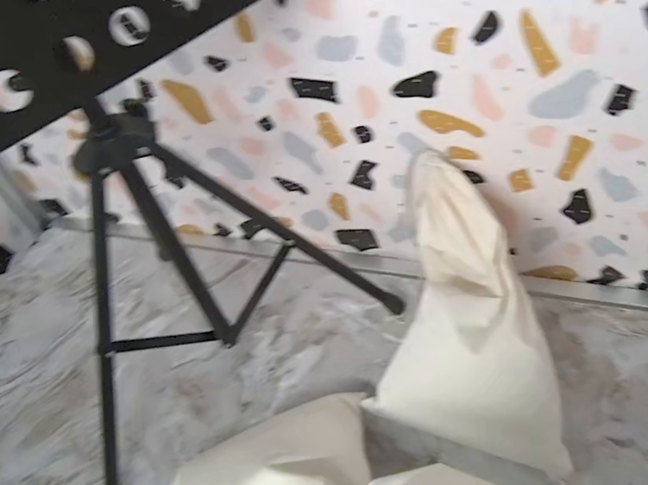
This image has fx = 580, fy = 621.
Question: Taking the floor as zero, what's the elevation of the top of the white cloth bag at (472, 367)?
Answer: 12.4 cm.

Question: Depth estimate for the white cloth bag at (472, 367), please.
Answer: 48.0 cm.

